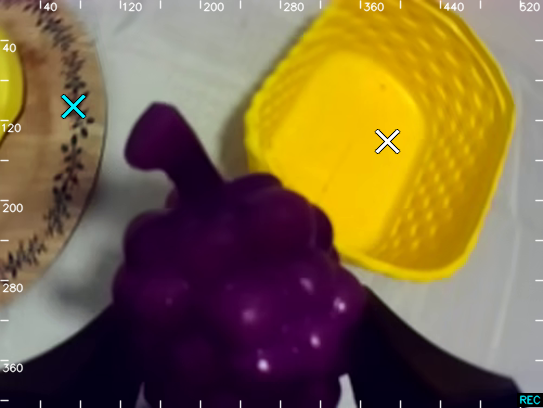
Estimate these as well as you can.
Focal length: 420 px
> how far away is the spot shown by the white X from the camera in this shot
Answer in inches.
14 in
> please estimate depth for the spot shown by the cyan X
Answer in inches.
11 in
